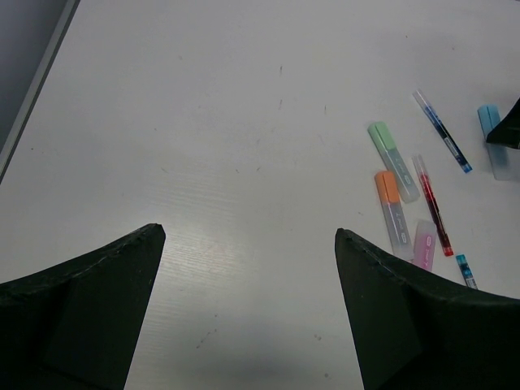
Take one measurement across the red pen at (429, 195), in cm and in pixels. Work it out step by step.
Actual size ≈ 14.2 cm
Edge pixels: (416, 154), (450, 255)
Apparent size = √((450 - 416)² + (255 - 154)²) = 107 px
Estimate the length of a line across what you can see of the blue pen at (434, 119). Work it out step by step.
Actual size ≈ 13.9 cm
Edge pixels: (415, 91), (469, 170)
Apparent size = √((469 - 415)² + (170 - 91)²) = 96 px
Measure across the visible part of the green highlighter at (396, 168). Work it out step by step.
Actual size ≈ 11.6 cm
Edge pixels: (374, 123), (413, 201)
Apparent size = √((413 - 374)² + (201 - 123)²) = 87 px
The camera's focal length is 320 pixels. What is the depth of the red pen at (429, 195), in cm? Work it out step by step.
Distance from the camera = focal length · actual size / apparent size = 320 · 14.2 / 107 = 42.5 cm
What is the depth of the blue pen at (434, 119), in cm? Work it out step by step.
Distance from the camera = focal length · actual size / apparent size = 320 · 13.9 / 96 = 46.3 cm
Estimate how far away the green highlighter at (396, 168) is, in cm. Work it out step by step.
Distance from the camera = focal length · actual size / apparent size = 320 · 11.6 / 87 = 42.7 cm
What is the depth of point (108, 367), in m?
0.099
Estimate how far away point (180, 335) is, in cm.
34.0
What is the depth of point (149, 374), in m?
0.325
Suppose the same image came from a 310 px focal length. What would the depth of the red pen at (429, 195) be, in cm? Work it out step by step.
Distance from the camera = focal length · actual size / apparent size = 310 · 14.2 / 107 = 41.1 cm
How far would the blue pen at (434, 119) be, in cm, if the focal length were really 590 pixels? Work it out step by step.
Distance from the camera = focal length · actual size / apparent size = 590 · 13.9 / 96 = 85.4 cm
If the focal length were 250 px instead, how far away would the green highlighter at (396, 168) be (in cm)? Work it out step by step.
Distance from the camera = focal length · actual size / apparent size = 250 · 11.6 / 87 = 33.3 cm
